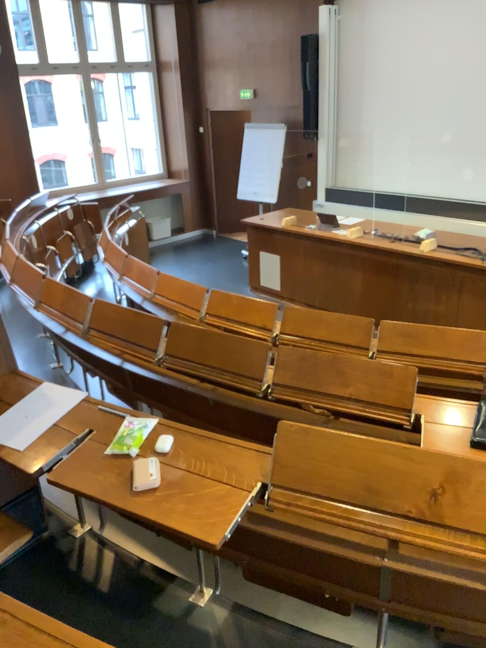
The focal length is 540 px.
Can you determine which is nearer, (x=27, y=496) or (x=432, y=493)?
(x=432, y=493)

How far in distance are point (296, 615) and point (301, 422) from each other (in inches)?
30.2

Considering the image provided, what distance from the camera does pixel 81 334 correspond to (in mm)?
3096

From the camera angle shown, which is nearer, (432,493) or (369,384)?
(432,493)

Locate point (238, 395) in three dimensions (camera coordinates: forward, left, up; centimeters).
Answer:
(244, 2, -35)

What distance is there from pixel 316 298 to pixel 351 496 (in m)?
1.90

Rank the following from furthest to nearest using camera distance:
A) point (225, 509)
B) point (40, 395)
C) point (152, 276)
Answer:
point (152, 276) → point (40, 395) → point (225, 509)

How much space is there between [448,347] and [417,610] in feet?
4.82

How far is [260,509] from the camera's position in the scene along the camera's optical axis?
141cm

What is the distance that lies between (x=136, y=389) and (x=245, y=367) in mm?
1108

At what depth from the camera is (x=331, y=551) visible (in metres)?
1.50

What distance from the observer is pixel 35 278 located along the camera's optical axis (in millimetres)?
3547

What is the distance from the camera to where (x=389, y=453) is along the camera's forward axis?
1.27 m

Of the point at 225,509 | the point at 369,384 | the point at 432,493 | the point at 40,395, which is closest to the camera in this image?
the point at 432,493

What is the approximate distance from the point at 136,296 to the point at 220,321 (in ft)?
3.70

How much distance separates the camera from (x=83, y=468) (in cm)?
152

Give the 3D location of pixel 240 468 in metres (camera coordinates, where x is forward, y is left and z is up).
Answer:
(1.46, 0.00, -0.41)

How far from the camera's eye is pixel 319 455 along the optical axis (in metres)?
1.33

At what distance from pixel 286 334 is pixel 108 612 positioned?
1.68 metres

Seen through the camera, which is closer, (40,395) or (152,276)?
(40,395)

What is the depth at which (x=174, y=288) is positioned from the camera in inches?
149

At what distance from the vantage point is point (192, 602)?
77.8 inches

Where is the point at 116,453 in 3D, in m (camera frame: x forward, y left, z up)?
(1.56, 0.36, -0.39)
